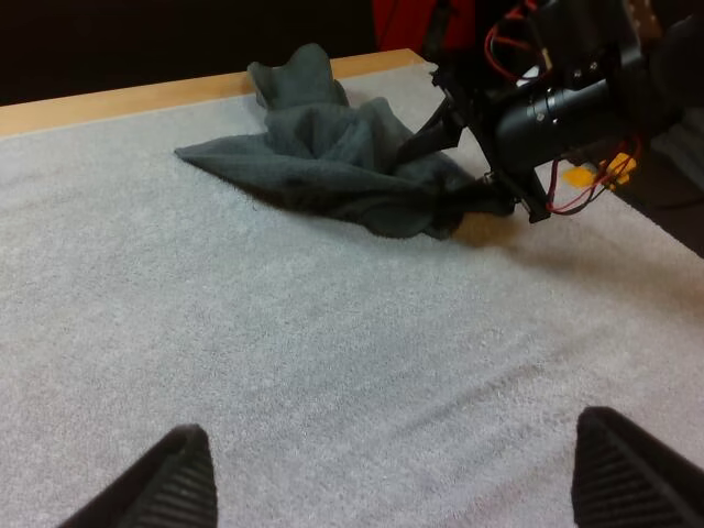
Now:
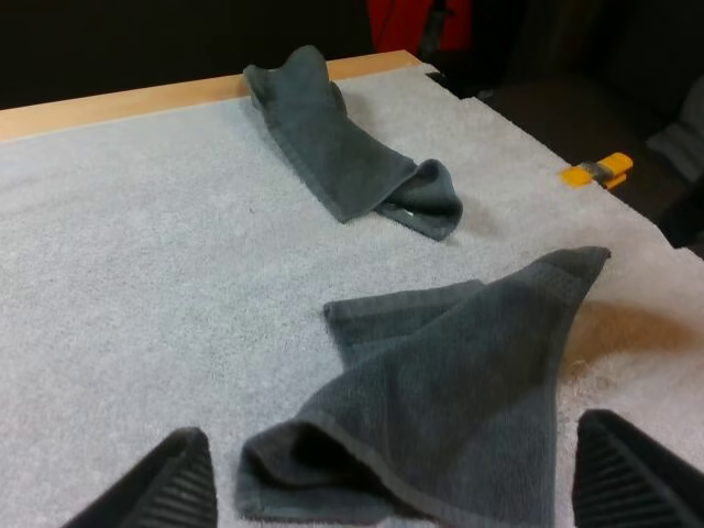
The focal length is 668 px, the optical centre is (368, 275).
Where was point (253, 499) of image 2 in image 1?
moved
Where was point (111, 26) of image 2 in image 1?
[115, 23]
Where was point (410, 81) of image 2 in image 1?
[414, 80]
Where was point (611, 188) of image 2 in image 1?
[614, 189]
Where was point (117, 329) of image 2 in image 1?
[119, 326]
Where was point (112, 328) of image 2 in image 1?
[115, 325]
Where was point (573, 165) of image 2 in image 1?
[576, 166]
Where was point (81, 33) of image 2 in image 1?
[86, 29]
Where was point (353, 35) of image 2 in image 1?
[357, 34]
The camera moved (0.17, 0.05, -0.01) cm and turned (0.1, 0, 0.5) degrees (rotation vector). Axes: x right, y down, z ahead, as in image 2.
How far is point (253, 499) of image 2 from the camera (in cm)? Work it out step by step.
In image 1: it moved, so can't triangulate
Estimated depth ≈ 34.0 cm
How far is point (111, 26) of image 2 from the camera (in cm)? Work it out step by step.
In image 1: (115, 23)
Lens distortion: small
With the camera's turn undone = (115, 23) rotated by (-0.1, 0, -0.5) degrees = (113, 27)
Disparity in x = 113 − 111 = 2 px, too small to triangulate
Estimated depth ≈ 64.1 cm
